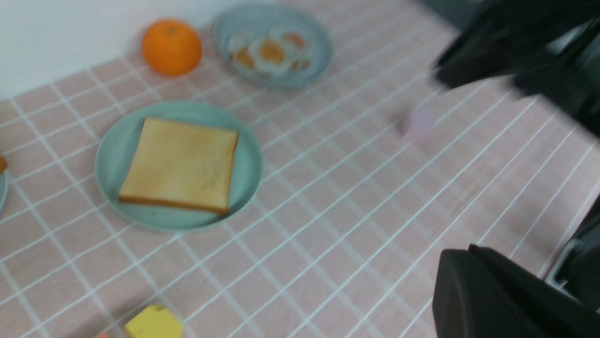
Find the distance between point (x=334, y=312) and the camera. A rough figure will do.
approx. 47 centimetres
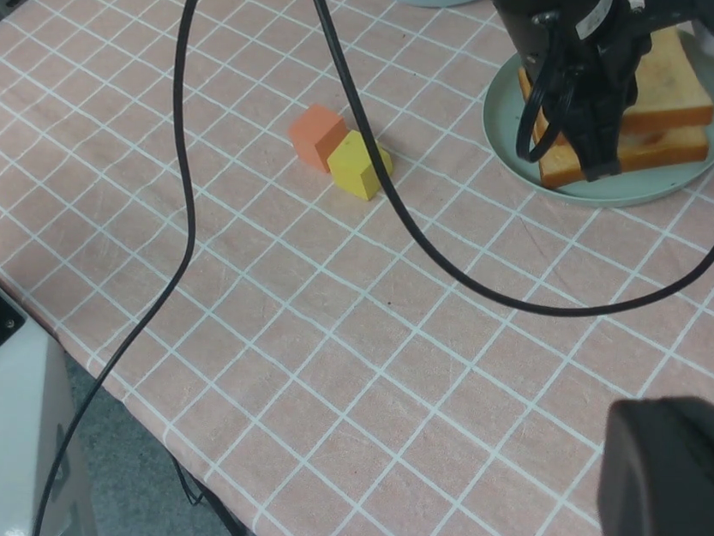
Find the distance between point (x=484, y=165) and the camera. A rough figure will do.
approx. 62 centimetres
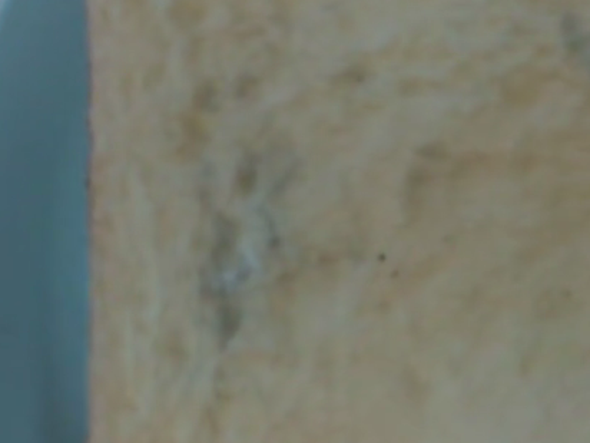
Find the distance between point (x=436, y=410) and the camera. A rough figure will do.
approx. 13 centimetres
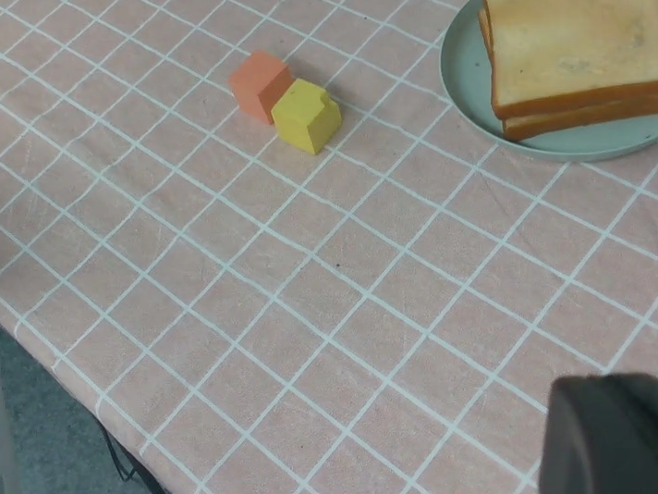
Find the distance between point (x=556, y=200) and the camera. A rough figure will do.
approx. 57 centimetres
